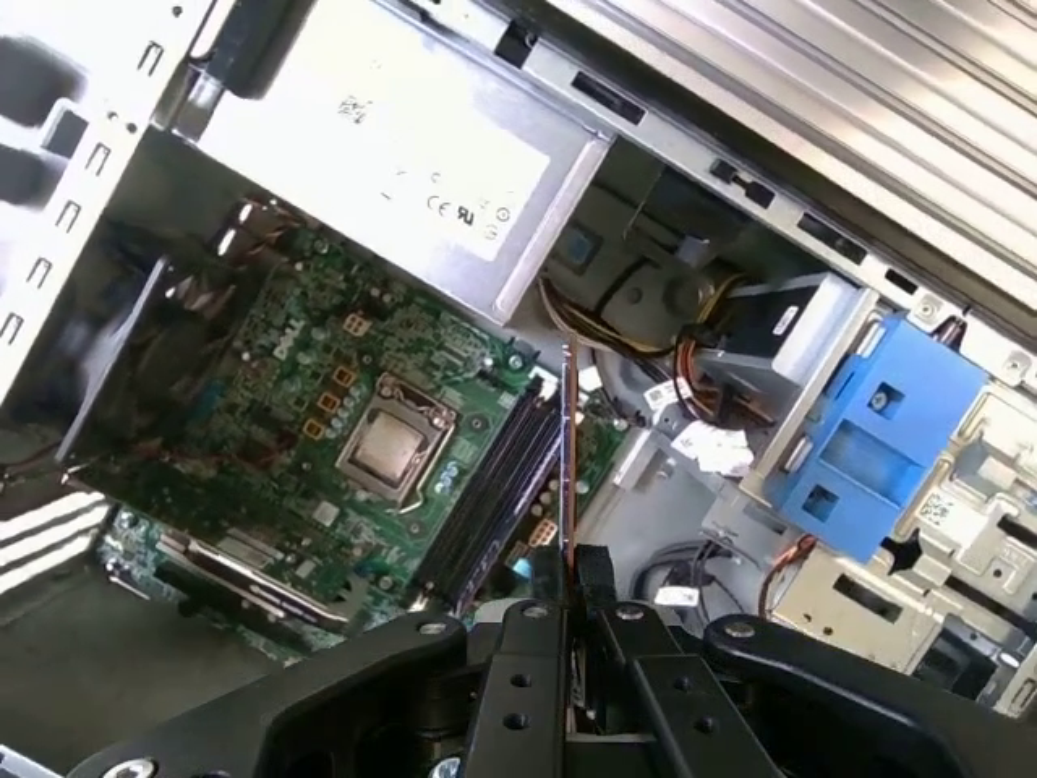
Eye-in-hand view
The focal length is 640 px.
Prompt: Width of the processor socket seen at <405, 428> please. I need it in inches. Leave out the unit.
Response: 1.9

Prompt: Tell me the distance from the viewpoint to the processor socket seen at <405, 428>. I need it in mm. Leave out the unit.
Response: 380

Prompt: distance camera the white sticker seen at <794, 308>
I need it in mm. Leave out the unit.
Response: 244

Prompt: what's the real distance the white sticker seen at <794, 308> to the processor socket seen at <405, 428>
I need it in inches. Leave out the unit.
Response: 8.9

